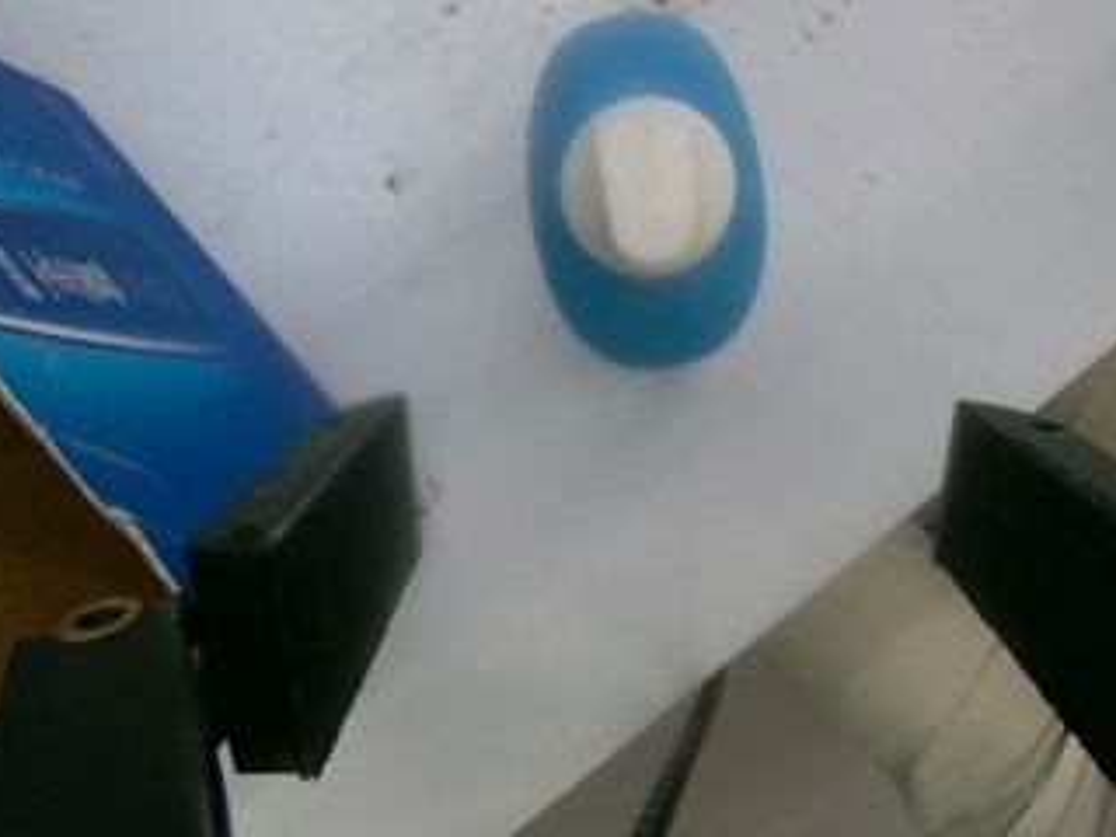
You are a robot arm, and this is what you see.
- Would the white cap go between two walls 2 cm apart? Return a boolean.
- False
- Guess how far the white cap is from the lens. I need it in centimetres.
- Roughly 13.3 cm
